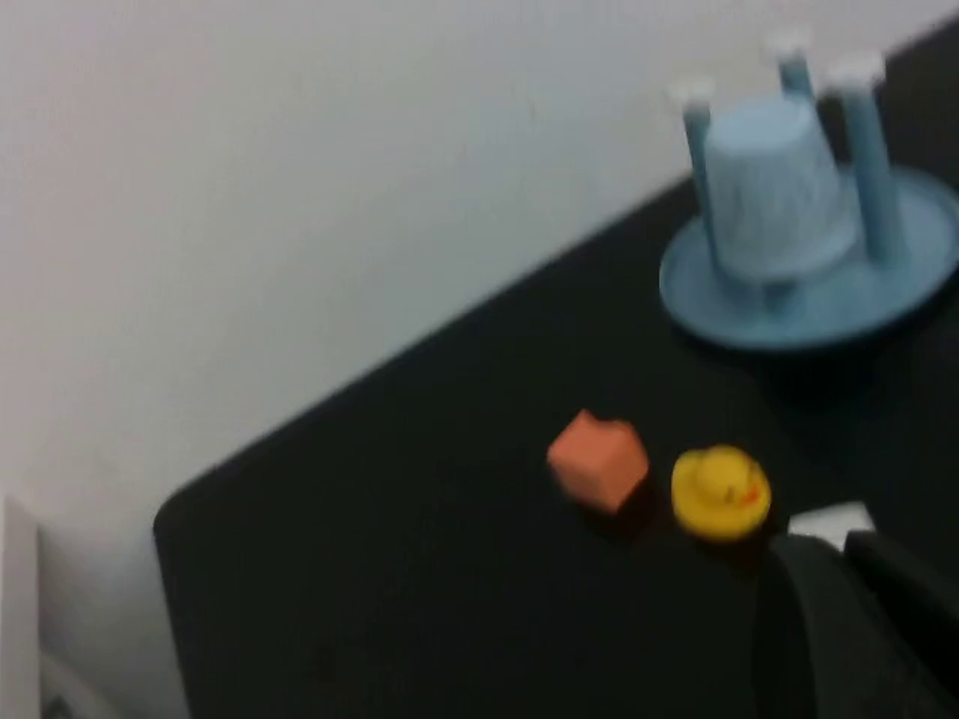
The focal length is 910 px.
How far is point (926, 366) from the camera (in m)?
0.509
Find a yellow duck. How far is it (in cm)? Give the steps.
Location: (719, 489)
Edge pixels: (672, 494), (770, 494)
Size in pixels = 770 - 672 = 98 px
Physical size: about 5.2 cm
Distance from the camera = focal length * physical size / size in pixels = 910 * 5.2 / 98 = 48.3 cm
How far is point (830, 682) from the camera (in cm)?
8.1
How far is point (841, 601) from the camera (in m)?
0.094
